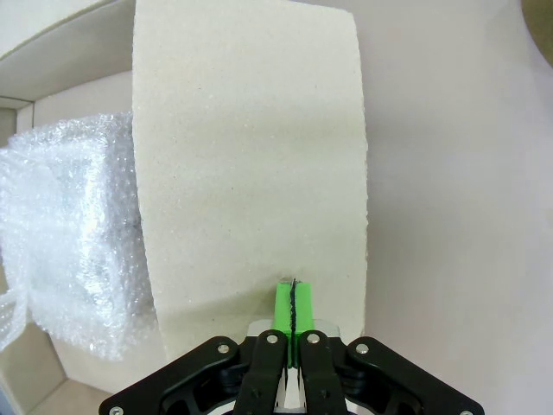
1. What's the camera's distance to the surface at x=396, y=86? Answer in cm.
19.8 cm.
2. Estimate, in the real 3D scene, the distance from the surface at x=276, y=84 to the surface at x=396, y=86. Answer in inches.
4.5 in.
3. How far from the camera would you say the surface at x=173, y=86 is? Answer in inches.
4.7 in.
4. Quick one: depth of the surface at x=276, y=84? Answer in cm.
12.8 cm.
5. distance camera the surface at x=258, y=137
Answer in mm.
131 mm.
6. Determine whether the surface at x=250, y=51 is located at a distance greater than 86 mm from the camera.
Yes.
